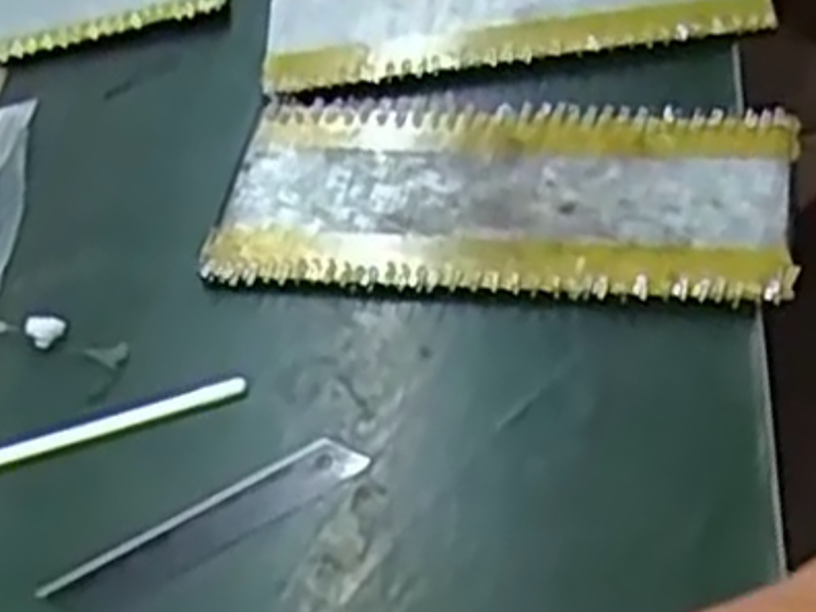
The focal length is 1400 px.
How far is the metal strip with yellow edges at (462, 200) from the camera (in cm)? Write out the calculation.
Edge pixels: (228, 193), (789, 212)
Real span ≈ 19.8 cm
Span in the image = √((789 - 228)² + (212 - 193)²) = 561 px
Distance = focal length × real span / span in the image = 1400 × 19.8 / 561 = 49.4 cm
